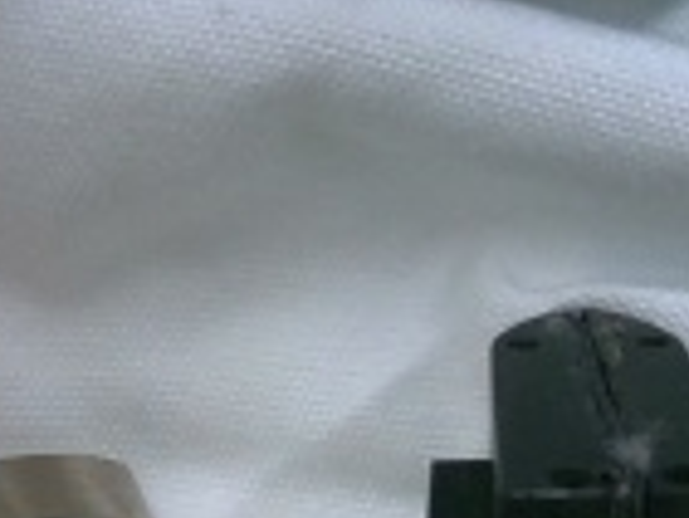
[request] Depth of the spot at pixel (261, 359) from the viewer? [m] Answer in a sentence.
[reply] The estimated depth of the spot at pixel (261, 359) from the camera is 0.146 m.
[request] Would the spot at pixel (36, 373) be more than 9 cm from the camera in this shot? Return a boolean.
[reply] true
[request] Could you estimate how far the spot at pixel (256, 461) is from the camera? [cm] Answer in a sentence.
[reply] Measured from the camera, the spot at pixel (256, 461) is 14.7 cm away.
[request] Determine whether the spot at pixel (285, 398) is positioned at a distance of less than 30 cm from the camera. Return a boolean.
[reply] true
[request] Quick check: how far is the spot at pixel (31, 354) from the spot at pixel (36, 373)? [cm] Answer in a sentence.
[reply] The direct distance between the spot at pixel (31, 354) and the spot at pixel (36, 373) works out to 0.3 cm.
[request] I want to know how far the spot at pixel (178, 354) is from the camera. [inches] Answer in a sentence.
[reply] The distance from the camera to the spot at pixel (178, 354) is 5.8 in.
